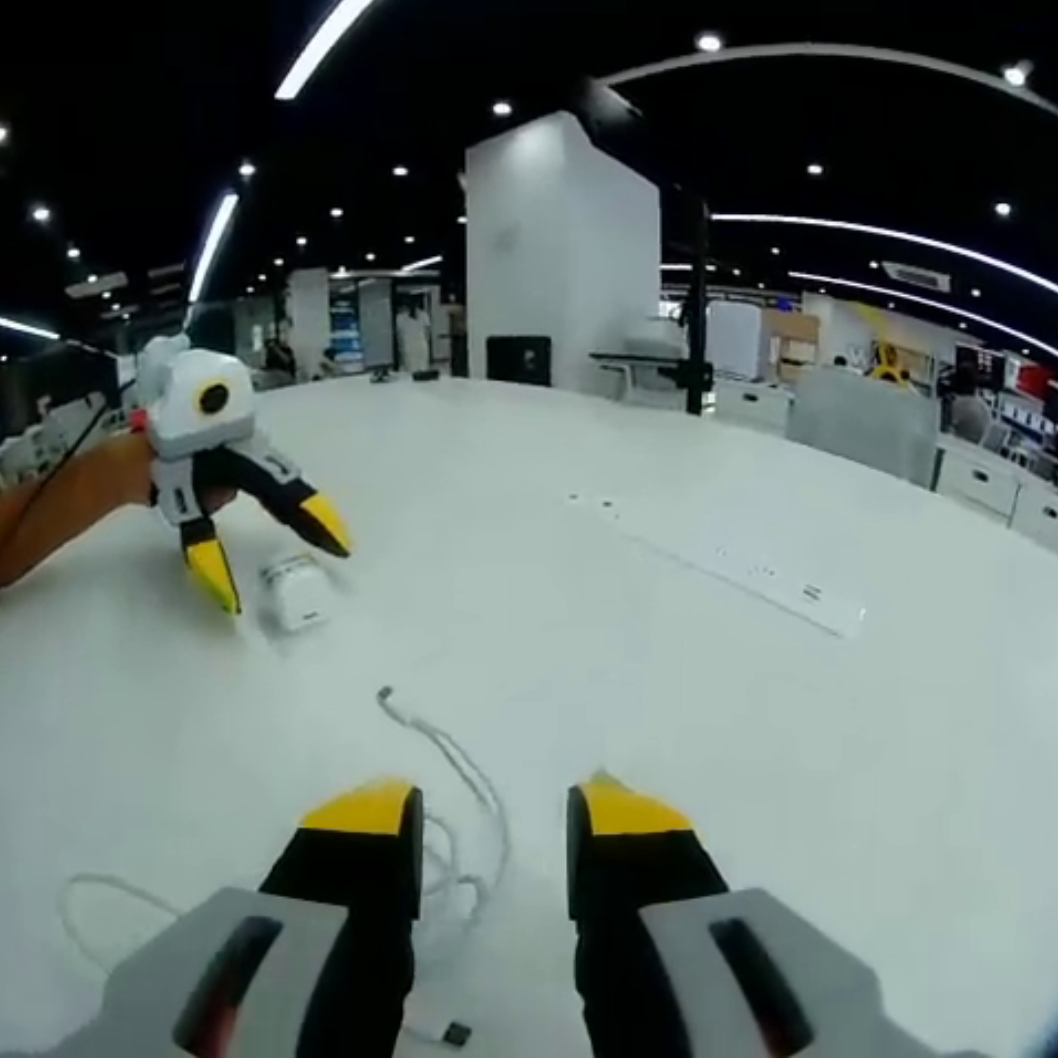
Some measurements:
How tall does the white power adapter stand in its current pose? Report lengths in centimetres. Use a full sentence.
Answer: The white power adapter rises 3.6 centimetres from the work surface.
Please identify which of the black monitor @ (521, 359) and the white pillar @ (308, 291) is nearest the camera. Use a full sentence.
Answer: Comparing the black monitor @ (521, 359) and the white pillar @ (308, 291), the smaller distance from the camera belongs to the black monitor.
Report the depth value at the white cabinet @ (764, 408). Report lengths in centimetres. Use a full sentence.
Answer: Seen from the camera, the white cabinet @ (764, 408) lies at a depth of 179.3 centimetres.
